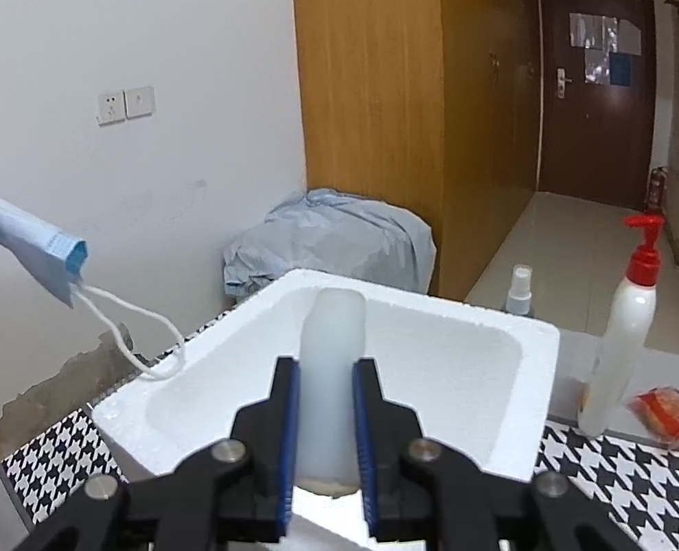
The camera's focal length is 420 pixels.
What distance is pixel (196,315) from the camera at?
Looks like 1.38m.

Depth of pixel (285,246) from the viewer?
That's 1.34m.

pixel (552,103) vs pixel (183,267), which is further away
Pixel (552,103).

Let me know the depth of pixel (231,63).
The camera is 1.23m from pixel (231,63).

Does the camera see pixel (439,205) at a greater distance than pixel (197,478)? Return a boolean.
True

